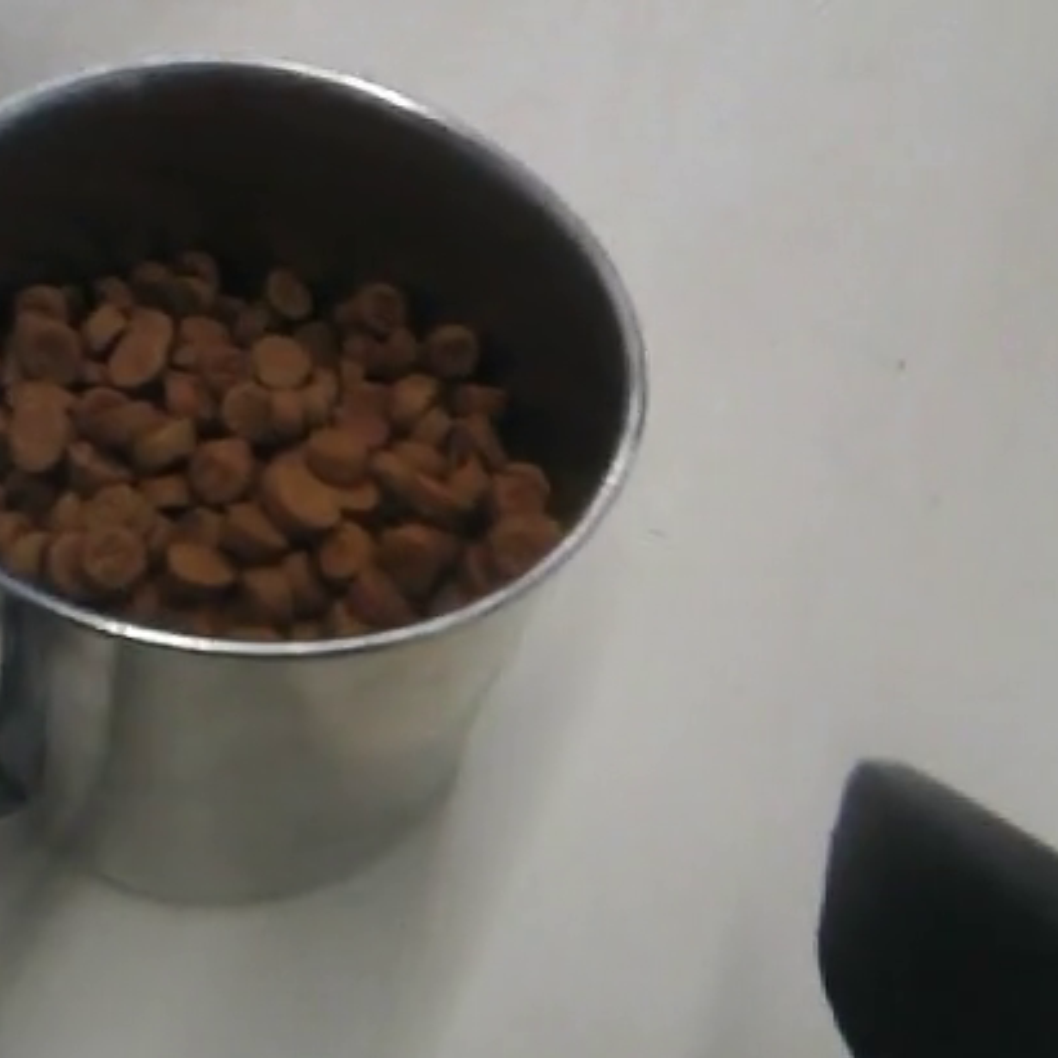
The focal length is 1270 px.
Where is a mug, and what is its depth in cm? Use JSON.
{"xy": [199, 767], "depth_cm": 13.6}
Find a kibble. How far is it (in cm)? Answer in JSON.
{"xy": [181, 452], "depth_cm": 14.3}
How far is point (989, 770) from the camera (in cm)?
20.5
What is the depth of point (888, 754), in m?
0.204
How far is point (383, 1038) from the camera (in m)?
0.169
